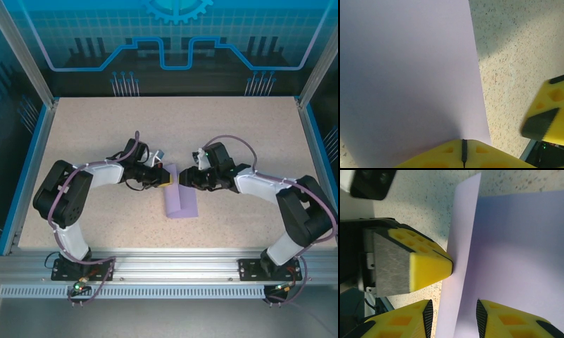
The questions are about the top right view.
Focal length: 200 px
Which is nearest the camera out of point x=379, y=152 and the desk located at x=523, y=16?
point x=379, y=152
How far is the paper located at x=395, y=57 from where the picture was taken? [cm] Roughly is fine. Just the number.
10
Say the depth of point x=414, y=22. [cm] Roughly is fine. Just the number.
11
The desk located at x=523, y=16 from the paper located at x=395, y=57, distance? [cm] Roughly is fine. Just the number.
20
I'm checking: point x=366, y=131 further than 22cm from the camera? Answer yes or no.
No.
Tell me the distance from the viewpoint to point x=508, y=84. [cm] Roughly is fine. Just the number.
25
